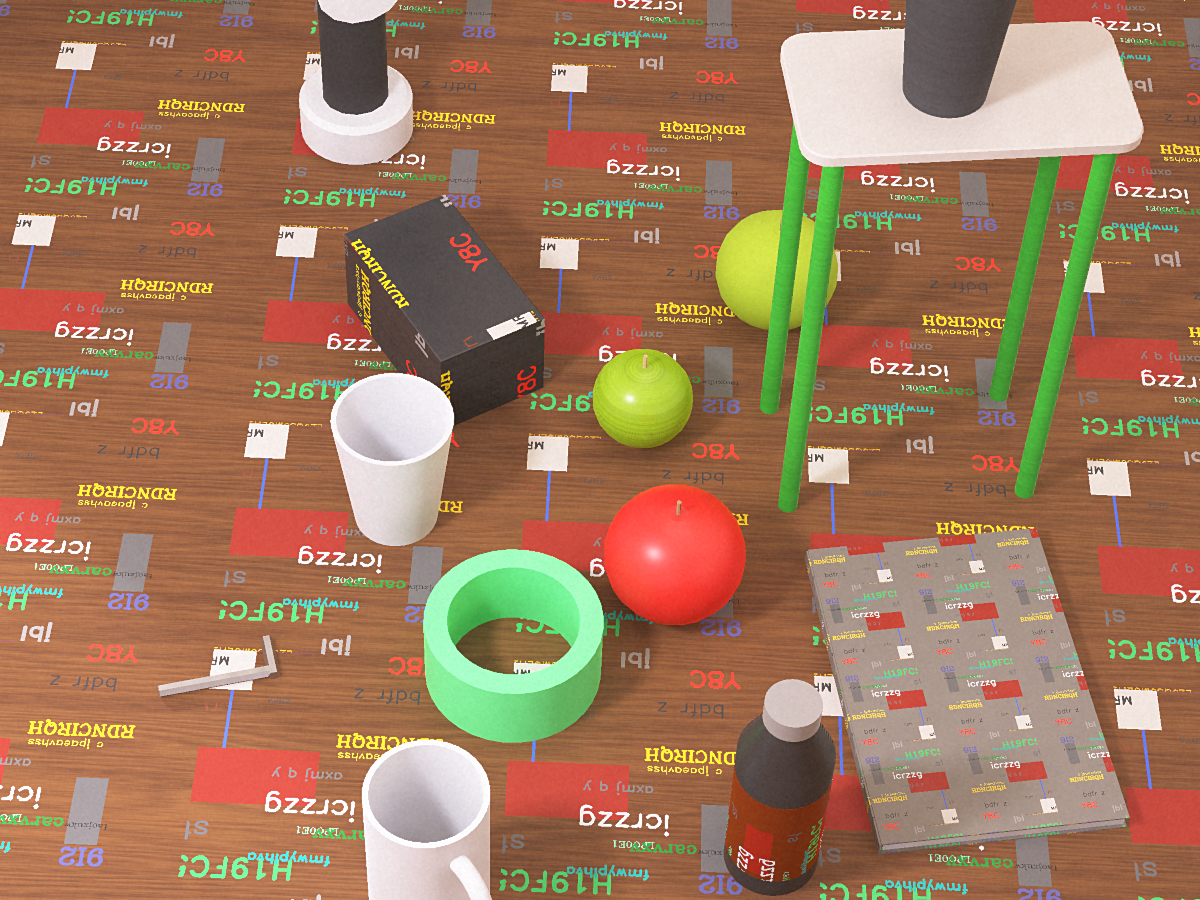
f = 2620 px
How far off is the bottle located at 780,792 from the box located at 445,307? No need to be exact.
Roughly 0.4 m.
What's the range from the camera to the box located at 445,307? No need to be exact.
The camera is 1.6 m from the box located at 445,307.
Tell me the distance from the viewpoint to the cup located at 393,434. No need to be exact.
It's roughly 1.6 m from the lens.
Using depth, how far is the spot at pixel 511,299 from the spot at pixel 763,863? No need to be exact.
I'd say 0.4 m.
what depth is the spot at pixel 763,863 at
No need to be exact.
I'd estimate 1.4 m.
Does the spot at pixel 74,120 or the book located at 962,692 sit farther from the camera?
The spot at pixel 74,120, by depth.
